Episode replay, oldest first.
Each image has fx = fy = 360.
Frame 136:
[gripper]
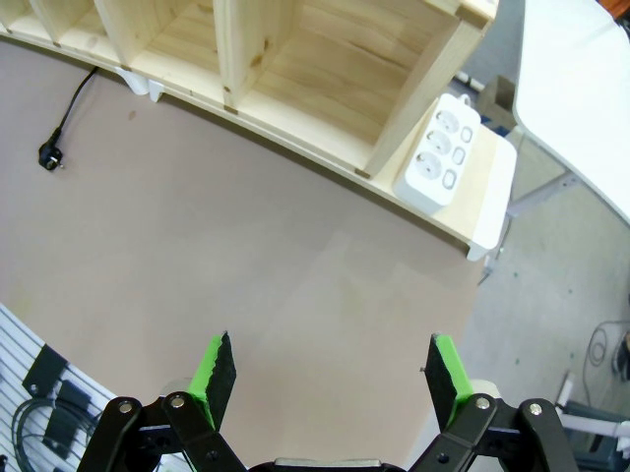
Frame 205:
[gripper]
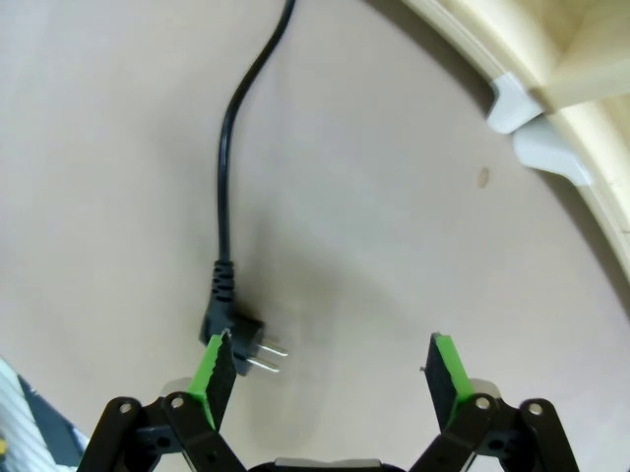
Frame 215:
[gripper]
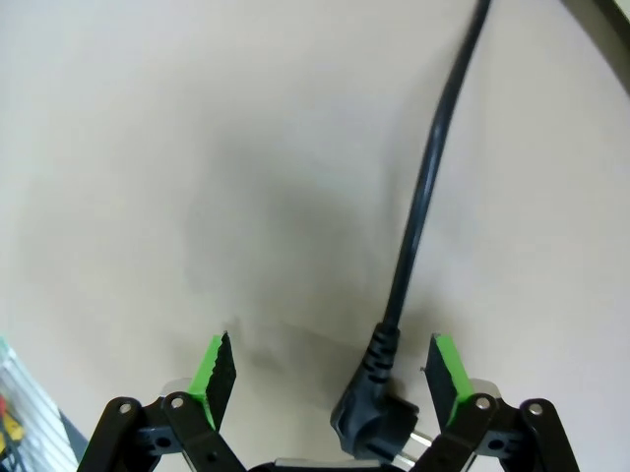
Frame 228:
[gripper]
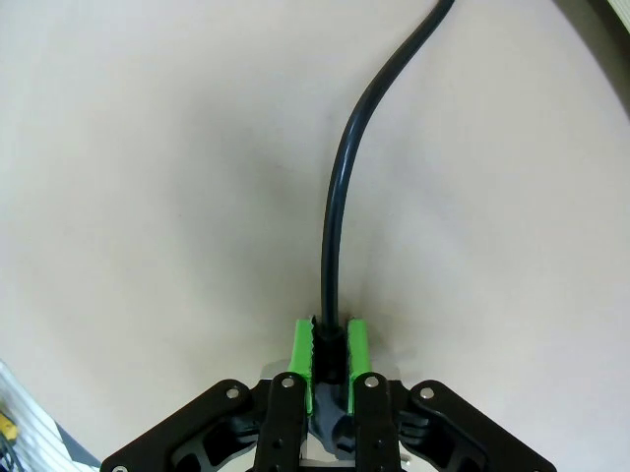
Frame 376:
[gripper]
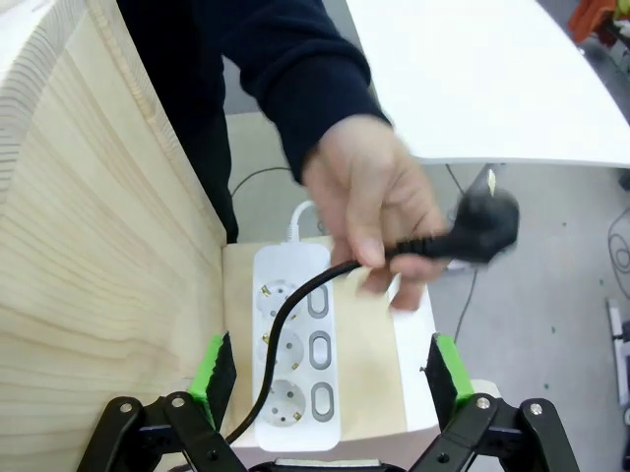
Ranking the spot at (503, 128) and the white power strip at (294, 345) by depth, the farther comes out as the spot at (503, 128).
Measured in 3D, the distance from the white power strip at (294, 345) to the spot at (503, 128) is 0.472 m.
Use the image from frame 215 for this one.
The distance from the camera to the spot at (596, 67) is 0.139 m.
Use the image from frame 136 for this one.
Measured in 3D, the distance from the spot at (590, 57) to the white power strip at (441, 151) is 0.905 m.
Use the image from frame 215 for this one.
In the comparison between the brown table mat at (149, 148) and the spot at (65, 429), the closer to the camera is the brown table mat at (149, 148).
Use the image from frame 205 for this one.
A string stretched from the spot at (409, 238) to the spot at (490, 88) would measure 0.136 m.
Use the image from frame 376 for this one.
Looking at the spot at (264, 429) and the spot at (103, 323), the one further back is the spot at (264, 429).
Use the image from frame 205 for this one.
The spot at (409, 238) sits 0.236 m from the camera.
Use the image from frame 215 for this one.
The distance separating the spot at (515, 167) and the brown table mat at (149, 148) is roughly 0.173 m.
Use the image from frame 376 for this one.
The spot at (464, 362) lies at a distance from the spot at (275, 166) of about 1.086 m.
